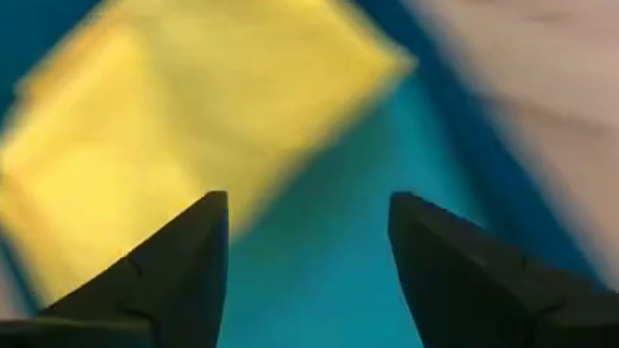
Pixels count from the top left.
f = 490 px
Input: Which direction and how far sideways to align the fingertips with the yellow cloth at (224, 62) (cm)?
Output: Left by 2.9 centimetres.
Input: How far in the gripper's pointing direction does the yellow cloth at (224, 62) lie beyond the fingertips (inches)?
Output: Around 3.0 inches.
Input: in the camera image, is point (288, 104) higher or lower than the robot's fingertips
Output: Higher.
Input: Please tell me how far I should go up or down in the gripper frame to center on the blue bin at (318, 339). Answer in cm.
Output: Down by 11.2 centimetres.
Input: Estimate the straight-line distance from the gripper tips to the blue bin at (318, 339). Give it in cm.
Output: Around 13.9 centimetres.
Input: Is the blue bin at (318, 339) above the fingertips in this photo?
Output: No.
